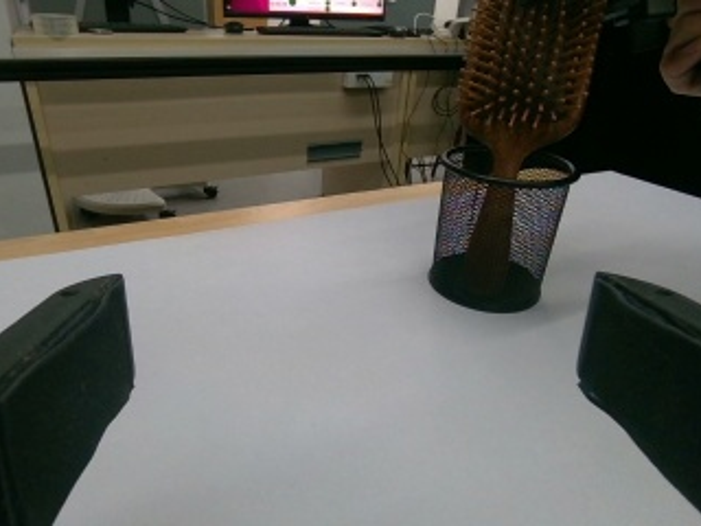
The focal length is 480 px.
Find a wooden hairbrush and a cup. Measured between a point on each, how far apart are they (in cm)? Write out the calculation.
Wooden hairbrush: pixel (522, 90), depth: about 31.8 cm
Cup: pixel (493, 239), depth: about 31.4 cm
Difference in the image plane: about 10.3 cm
Depth difference = 31.8 - 31.4 = 0.4 cm
Distance = sqrt(difference in the image plane^2 + depth difference^2) = sqrt(10.3^2 + 0.4^2) = 10.3 cm
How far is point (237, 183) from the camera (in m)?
2.44
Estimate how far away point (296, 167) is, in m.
1.63
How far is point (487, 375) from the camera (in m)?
0.28
